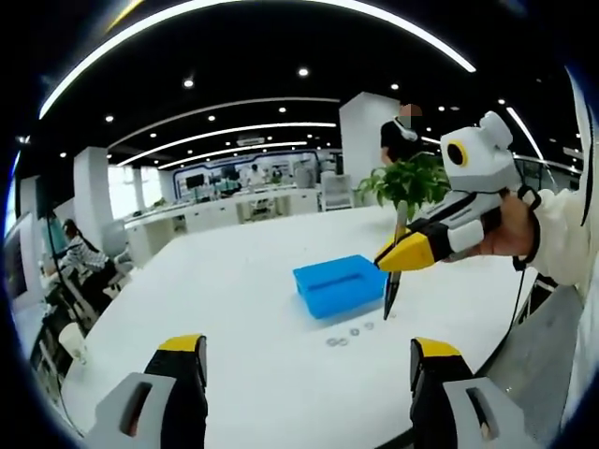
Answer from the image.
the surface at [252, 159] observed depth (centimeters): 515.2
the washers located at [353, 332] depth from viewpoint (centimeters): 29.9
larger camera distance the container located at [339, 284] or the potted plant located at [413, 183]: potted plant
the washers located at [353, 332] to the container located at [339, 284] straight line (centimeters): 14.7
